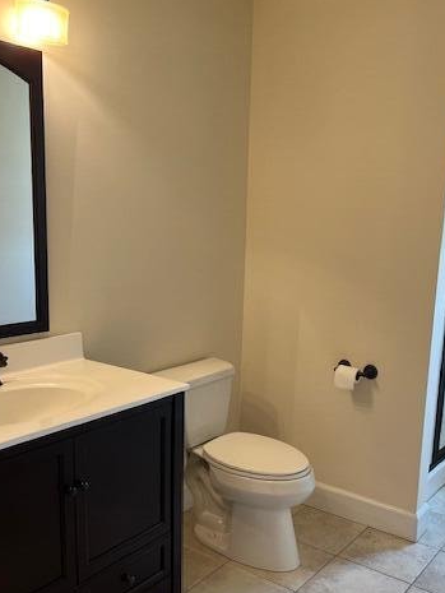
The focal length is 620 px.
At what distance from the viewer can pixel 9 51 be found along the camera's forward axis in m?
1.99

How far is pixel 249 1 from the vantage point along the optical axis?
9.59 ft

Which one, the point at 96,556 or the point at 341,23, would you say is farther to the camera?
the point at 341,23

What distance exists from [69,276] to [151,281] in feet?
1.35

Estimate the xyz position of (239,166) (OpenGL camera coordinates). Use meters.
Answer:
(0.08, 0.61, -2.99)

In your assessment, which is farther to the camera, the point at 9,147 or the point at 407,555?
the point at 407,555

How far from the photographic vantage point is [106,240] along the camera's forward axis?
2381 millimetres

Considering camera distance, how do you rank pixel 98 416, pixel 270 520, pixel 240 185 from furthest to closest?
pixel 240 185 > pixel 270 520 > pixel 98 416

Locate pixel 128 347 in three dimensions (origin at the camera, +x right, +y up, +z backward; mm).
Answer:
(-383, -209, -2516)

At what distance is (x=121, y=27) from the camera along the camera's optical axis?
2355 mm

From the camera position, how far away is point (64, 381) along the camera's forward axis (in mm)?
2030

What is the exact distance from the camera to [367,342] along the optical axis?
2733mm

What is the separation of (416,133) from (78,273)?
1.44m

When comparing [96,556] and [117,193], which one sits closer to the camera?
[96,556]

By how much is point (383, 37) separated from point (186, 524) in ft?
7.36

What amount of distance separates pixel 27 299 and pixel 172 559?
1017 millimetres

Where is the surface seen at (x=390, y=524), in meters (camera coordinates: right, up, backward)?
(0.76, -1.03, -2.71)

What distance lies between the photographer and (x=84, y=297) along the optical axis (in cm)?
232

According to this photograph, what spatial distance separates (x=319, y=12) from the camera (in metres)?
2.74

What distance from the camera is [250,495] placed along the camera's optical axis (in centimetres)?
235

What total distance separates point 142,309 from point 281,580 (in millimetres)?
1213

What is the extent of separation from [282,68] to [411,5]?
0.62 metres

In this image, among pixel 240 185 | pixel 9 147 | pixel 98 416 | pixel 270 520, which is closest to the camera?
pixel 98 416
